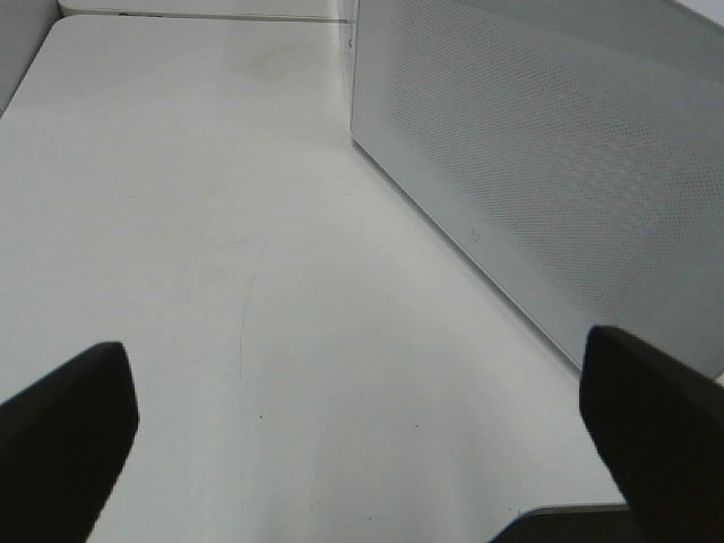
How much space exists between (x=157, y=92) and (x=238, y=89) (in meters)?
0.09

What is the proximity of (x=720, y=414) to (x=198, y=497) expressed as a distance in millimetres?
319

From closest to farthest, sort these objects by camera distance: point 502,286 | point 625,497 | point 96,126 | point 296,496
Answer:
point 625,497
point 296,496
point 502,286
point 96,126

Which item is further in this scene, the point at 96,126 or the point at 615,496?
the point at 96,126

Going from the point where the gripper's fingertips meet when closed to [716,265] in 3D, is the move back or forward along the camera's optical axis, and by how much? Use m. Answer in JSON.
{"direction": "forward", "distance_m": 0.155}

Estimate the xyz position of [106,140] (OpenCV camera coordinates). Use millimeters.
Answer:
(-246, -103, 548)

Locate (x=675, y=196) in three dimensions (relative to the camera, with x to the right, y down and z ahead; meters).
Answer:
(0.157, -0.025, 0.280)

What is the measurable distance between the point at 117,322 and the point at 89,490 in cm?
33.7

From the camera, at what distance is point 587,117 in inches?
12.10

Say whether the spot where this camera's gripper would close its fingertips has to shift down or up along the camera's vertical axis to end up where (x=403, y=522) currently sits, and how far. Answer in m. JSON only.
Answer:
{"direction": "down", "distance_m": 0.131}

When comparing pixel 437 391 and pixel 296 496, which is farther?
pixel 437 391

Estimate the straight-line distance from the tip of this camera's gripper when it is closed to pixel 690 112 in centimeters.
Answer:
22.4

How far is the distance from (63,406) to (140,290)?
359 millimetres

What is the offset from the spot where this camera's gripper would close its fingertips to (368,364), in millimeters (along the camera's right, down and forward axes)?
(6, 53, 278)

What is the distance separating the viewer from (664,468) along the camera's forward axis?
0.10 meters

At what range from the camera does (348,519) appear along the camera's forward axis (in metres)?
0.33

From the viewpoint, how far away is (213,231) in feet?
1.56

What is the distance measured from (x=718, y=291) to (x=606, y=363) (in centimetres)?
21.2

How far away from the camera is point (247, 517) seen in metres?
0.33

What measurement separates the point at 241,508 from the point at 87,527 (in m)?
0.25

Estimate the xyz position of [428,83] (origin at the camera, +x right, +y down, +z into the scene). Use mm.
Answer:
(51, -122, 416)

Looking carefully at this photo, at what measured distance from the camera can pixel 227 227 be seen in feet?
1.57

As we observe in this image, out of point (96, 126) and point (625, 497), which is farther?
point (96, 126)

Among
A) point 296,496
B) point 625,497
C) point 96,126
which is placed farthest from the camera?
point 96,126

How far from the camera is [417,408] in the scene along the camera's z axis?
37.9cm

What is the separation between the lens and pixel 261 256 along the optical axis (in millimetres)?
460

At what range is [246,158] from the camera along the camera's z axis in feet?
1.77
